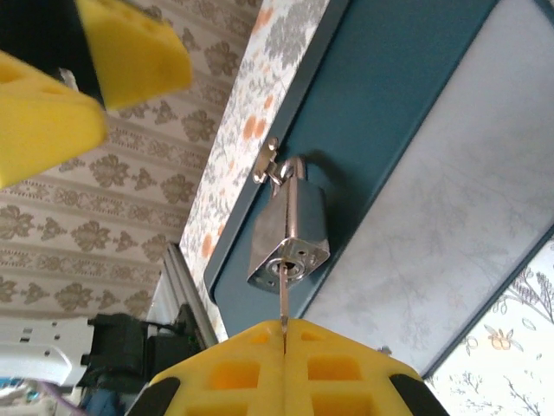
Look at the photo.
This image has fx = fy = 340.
1. Is the padlock at (289,229) less than 69 millimetres out from the lens? Answer in JSON.
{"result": false}
2. Estimate the distance from the camera to the key at (282,299). Measure in mm. Answer in JSON.
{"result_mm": 97}
3. Point (43,250) is how far from the camera, in mm? Answer in JSON.
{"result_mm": 654}
